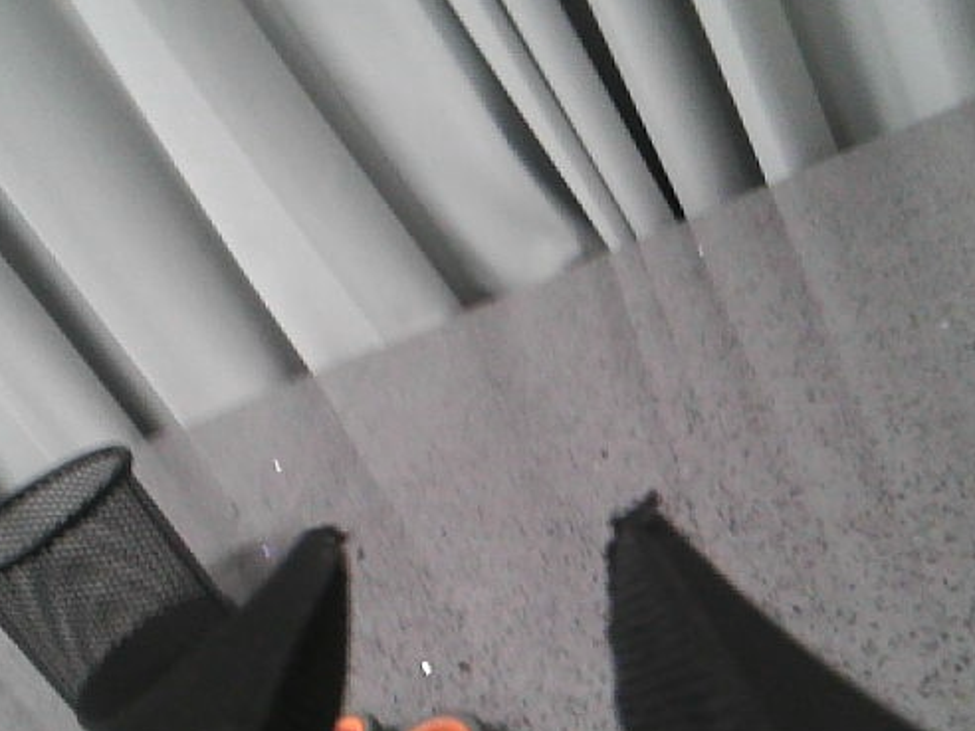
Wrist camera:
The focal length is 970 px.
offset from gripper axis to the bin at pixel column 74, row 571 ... Left by 17.0 centimetres, down by 17.2 centimetres.
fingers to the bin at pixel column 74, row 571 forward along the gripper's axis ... 25.5 centimetres.
